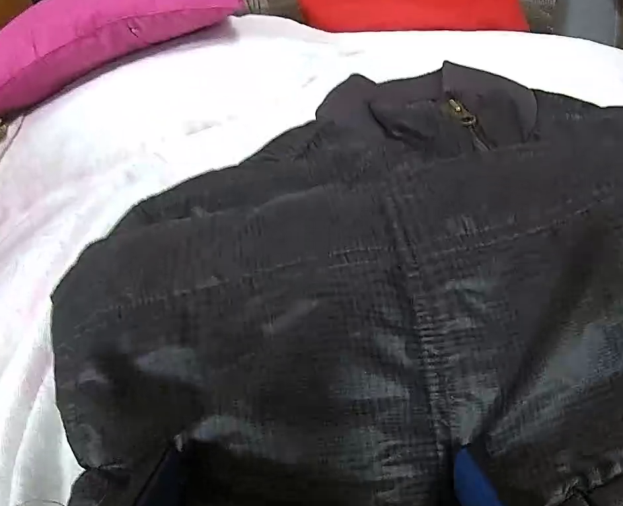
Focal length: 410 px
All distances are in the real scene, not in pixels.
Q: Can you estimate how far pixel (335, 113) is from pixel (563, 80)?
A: ~268mm
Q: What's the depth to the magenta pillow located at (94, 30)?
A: Roughly 349mm from the viewpoint.
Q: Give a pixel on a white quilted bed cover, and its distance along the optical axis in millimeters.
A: (198, 104), 401mm
